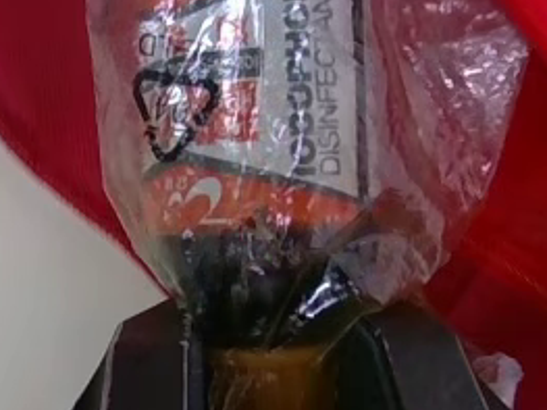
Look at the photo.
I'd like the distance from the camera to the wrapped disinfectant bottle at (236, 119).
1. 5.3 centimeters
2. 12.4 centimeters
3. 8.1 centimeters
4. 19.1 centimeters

3

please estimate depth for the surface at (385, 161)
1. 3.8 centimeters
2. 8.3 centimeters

2

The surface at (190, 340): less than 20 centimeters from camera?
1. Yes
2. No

1

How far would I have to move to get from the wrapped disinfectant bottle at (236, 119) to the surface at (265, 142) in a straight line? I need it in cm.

0.4 centimeters.

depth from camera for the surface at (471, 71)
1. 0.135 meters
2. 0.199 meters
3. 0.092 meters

3

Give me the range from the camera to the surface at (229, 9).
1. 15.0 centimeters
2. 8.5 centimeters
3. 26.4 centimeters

2

